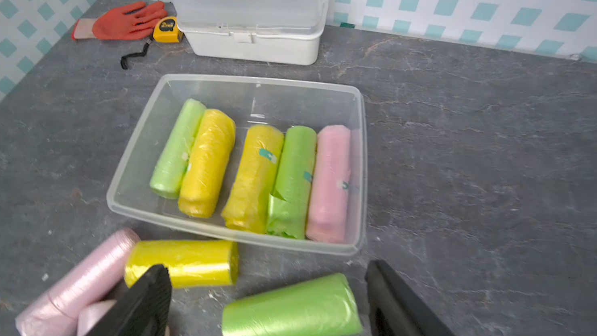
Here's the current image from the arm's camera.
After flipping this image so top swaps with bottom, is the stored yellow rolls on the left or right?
left

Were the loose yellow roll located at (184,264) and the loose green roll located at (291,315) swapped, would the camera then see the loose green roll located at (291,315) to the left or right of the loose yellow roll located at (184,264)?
left

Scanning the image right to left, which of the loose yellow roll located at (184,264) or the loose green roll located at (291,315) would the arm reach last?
the loose yellow roll

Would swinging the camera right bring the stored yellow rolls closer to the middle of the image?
no

